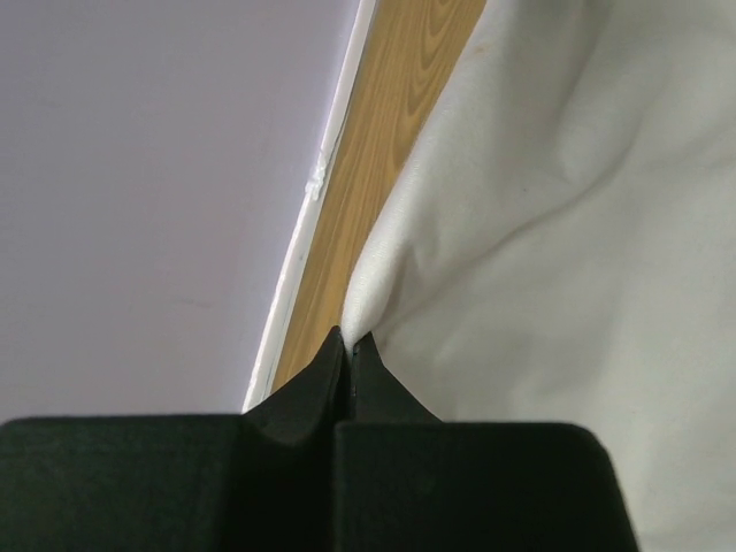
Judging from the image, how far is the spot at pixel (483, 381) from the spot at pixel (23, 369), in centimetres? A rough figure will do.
27 cm.
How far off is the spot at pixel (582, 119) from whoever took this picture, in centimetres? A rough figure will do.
17 cm.
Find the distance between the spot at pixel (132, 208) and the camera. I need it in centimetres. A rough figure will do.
29 cm.
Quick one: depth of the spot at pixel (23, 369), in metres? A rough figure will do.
0.27 m.
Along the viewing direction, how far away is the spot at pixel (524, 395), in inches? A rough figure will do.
7 in.
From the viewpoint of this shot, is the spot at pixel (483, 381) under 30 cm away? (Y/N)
Y.
